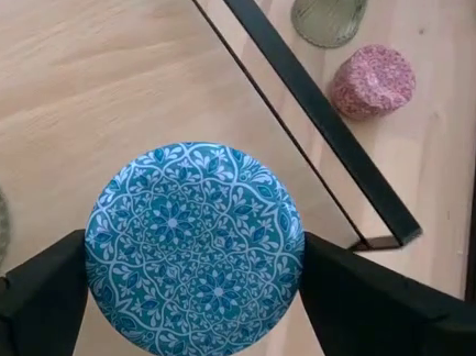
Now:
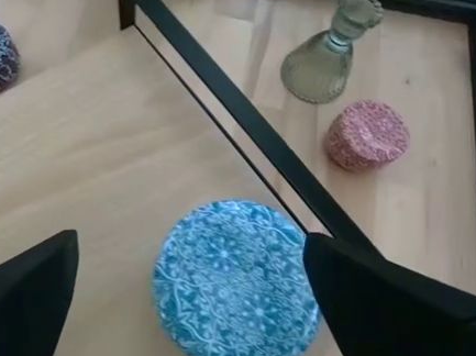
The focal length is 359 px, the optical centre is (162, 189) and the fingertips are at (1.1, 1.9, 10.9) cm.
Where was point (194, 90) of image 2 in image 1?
[202, 6]
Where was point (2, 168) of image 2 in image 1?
out of view
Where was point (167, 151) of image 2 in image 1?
[171, 66]
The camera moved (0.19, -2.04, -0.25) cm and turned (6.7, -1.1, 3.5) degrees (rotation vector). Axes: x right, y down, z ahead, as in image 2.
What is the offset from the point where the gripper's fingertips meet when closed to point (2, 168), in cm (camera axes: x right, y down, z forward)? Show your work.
In image 1: out of view, so can't triangulate
Depth by eye ≈ 18.1 cm
Right of the camera = (x − centre x) × depth ÷ focal length = (2 − 162) × 18.1 ÷ 359 = -8.1 cm
Down from the camera = (y − centre y) × depth ÷ focal length = (168 − 189) × 18.1 ÷ 359 = -1.1 cm
From the fingertips = (right, down, depth) − fingertips = (-8.1, -1.1, 18.1) − (1.1, 1.9, 10.9) = (-9.2, -3.0, 7.2) cm
If I closed now, would that point be between the fingertips? no
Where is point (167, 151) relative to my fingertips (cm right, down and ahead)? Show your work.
In image 1: (171, 66)
Lens distortion: small
Without the rotation = (171, 66) rotated by (-6.7, 1.1, -3.5) degrees = (171, 111)
Shift in y = 111 − 151 = -40 px
Pixels from centre = 111 − 189 = -78 px
Depth = (focal length × move down − pixels from centre × move ahead) ÷ shift = (359 × (-2.04) − (-78) × (-0.25)) ÷ (-40) = (-732.36 − 19.5) ÷ (-40) = -751.86 ÷ (-40) = 18.8 cm
Right of the camera = (x − centre x) × depth ÷ focal length = (167 − 162) × 18.8 ÷ 359 = 0.3 cm
Down from the camera = (y − centre y) × depth ÷ focal length = (151 − 189) × 18.8 ÷ 359 = -2.0 cm
From the fingertips = (right, down, depth) − fingertips = (0.3, -2.0, 18.8) − (1.1, 1.9, 10.9) = (-0.8, -3.9, 7.9) cm
If I closed now, would that point be between the fingertips? no
